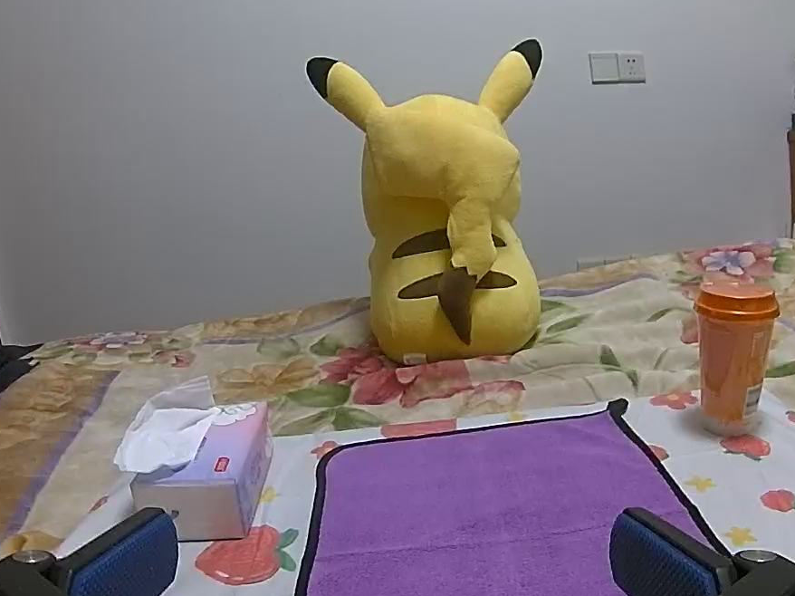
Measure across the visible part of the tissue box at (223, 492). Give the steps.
Real size ~ 7.2 cm
Edge pixels: (197, 454), (248, 529)
Size in pixels = sqrt((248 - 197)**2 + (529 - 454)**2) = 91 px
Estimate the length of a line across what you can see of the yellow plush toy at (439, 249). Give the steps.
Real size ~ 35.6 cm
Edge pixels: (427, 95), (449, 358)
Size in pixels = sqrt((449 - 427)**2 + (358 - 95)**2) = 264 px
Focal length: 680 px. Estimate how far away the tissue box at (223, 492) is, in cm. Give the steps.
Distance = focal length * real size / size in pixels = 680 * 7.2 / 91 = 53.8 cm
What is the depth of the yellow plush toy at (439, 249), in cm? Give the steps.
Distance = focal length * real size / size in pixels = 680 * 35.6 / 264 = 91.7 cm
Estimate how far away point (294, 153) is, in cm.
177.6
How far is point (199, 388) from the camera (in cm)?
60.1
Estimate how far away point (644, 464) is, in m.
0.551
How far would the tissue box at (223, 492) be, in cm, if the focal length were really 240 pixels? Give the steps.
Distance = focal length * real size / size in pixels = 240 * 7.2 / 91 = 19.0 cm
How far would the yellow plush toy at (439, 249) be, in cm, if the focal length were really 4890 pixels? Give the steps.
Distance = focal length * real size / size in pixels = 4890 * 35.6 / 264 = 659.4 cm
